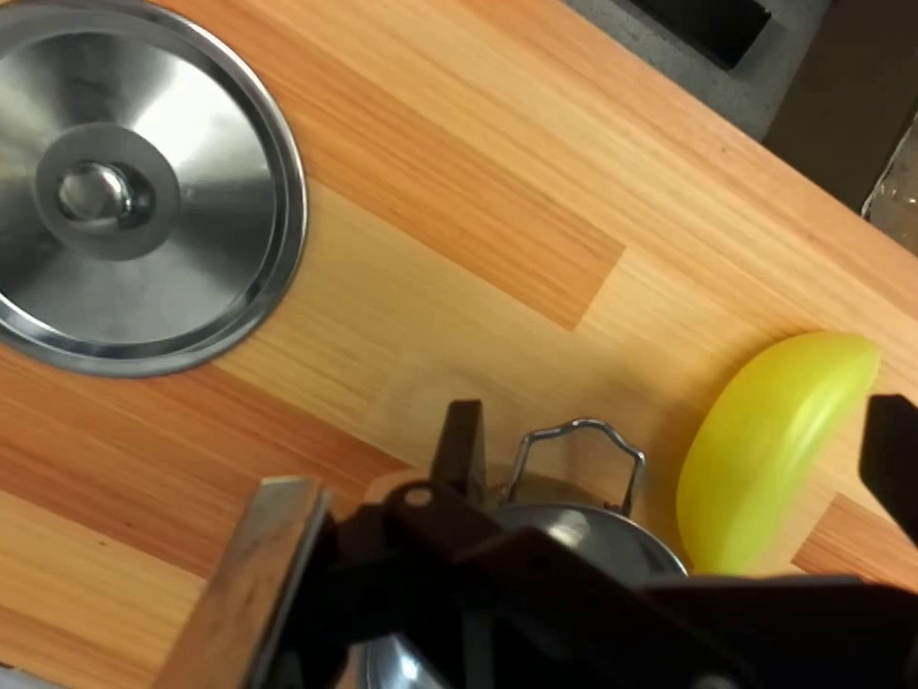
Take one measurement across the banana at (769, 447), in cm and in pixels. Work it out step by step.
Physical size ~ 3.4 cm
Opposite edges: (711, 409), (809, 474)
Apparent size = sqrt((809 - 711)**2 + (474 - 409)**2) = 118 px
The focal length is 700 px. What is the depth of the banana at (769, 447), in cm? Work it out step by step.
Depth = focal length * physical size / apparent size = 700 * 3.4 / 118 = 20.2 cm
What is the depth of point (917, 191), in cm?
83.8
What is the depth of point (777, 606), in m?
0.092
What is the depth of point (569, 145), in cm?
20.1
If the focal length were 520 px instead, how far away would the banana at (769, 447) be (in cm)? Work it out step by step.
Depth = focal length * physical size / apparent size = 520 * 3.4 / 118 = 15.0 cm
